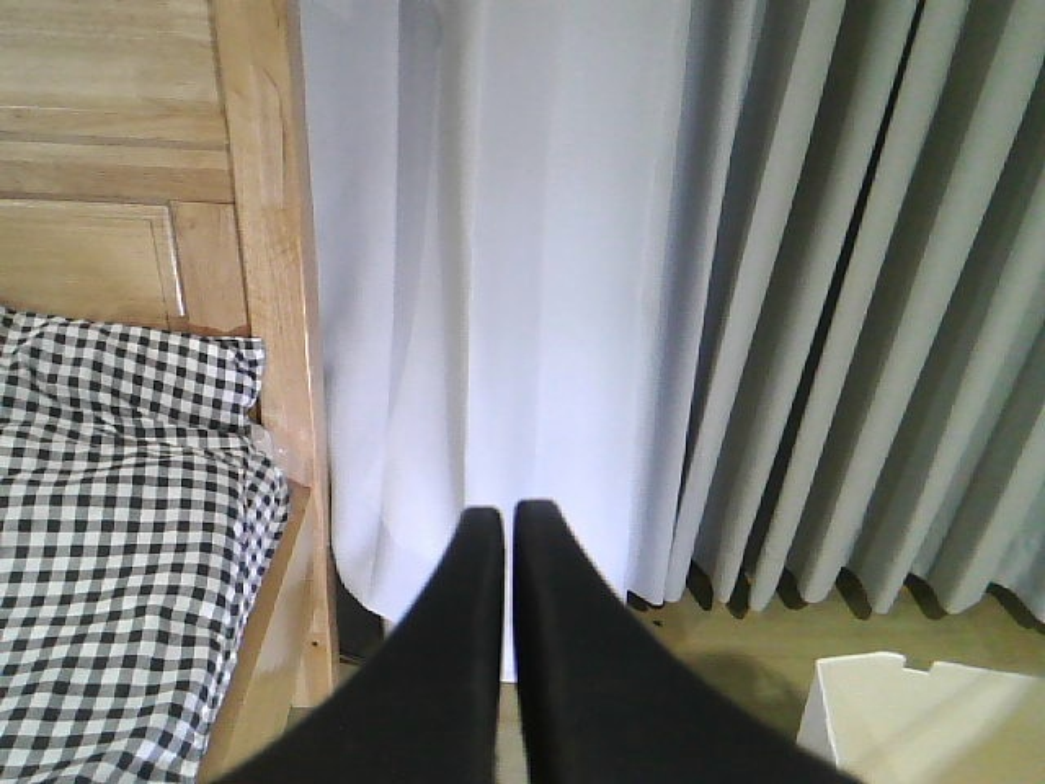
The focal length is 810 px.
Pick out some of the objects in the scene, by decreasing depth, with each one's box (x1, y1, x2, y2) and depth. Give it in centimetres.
white sheer curtain: [302, 0, 1045, 619]; 107.1 cm
wooden bed frame: [0, 0, 336, 777]; 78.8 cm
white box: [798, 652, 1045, 784]; 74.4 cm
black white checkered bedding: [0, 307, 289, 782]; 69.6 cm

